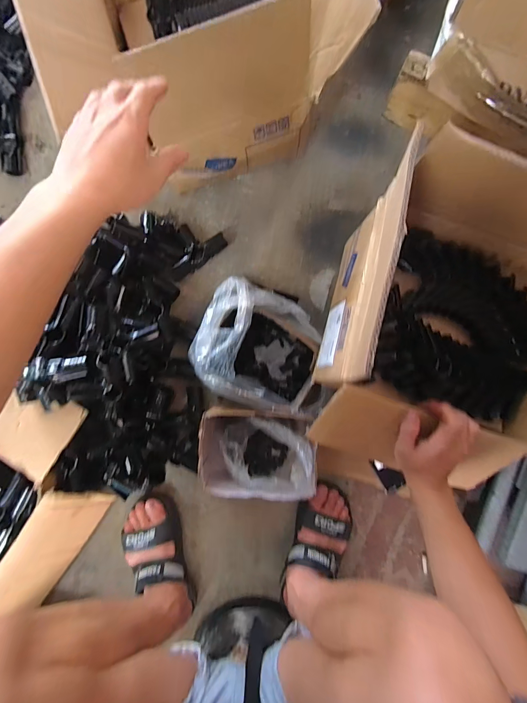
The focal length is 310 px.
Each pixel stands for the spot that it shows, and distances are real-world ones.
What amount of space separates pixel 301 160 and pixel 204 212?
23.4 cm

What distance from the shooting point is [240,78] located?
48.4cm

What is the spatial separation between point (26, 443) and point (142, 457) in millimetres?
185

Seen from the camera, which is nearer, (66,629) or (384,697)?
(384,697)

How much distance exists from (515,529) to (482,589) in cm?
29.7

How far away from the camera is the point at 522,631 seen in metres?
0.347

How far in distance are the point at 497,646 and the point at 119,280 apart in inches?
28.62

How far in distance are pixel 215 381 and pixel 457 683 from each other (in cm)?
42.5

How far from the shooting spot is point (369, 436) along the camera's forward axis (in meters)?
0.487

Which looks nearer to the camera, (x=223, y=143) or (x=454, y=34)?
(x=454, y=34)

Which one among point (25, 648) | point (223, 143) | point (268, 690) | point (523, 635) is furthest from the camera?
point (223, 143)

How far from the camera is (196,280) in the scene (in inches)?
25.20

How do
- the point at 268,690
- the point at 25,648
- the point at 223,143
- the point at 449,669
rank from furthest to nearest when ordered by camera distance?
the point at 223,143 → the point at 268,690 → the point at 25,648 → the point at 449,669

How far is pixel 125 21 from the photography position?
22.30 inches

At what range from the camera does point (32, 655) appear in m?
0.302

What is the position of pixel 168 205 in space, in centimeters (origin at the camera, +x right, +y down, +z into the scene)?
(-19.6, -30.0, 64.6)

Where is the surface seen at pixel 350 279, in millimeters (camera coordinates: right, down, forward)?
(135, -112, 487)

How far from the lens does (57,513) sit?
1.759 feet

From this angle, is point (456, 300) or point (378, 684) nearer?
point (378, 684)

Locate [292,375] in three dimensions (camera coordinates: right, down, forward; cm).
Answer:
(6.0, 4.9, 64.2)

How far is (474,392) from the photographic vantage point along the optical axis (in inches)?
18.98

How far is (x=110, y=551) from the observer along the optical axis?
650mm

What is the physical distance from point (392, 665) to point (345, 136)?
2.681 ft
